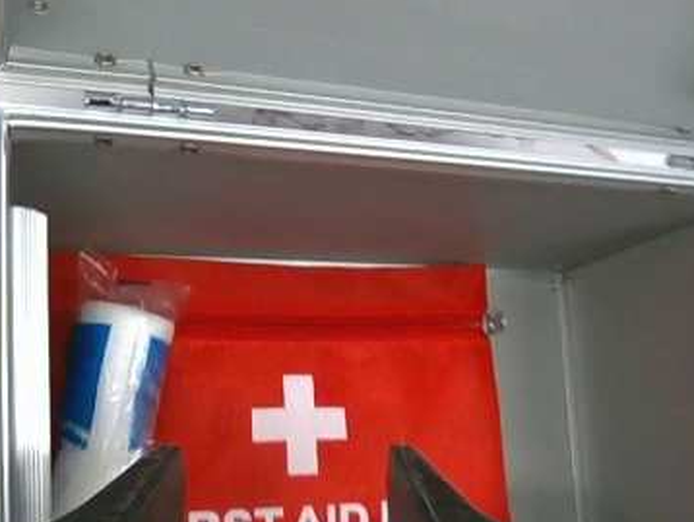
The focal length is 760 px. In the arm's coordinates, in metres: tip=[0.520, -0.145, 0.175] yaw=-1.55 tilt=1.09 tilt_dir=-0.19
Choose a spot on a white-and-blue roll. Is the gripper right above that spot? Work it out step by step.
White-and-blue roll: pixel (111, 400)
Where the gripper would land: (155, 481)
Error right in the image: about -0.024 m
Error up in the image: about 0.023 m
Image right, in the arm's axes = (cos(yaw), sin(yaw)) = (cos(-1.55), sin(-1.55)) = (0.021, -1.000)
Image up, in the arm's axes = (-sin(yaw), cos(yaw)) = (1.000, 0.021)
Move = error right * image right + error up * image up = -0.024 * (0.021, -1.000) + 0.023 * (1.000, 0.021) = (0.022, 0.024) m
Target = tip + move = (0.520, -0.145) + (0.022, 0.024) = (0.542, -0.121) m
Length of the move = sqrt(0.022^2 + 0.024^2) = 0.033 m
Lined up (within 0.02 m)? 0.033 >= 0.02, so no
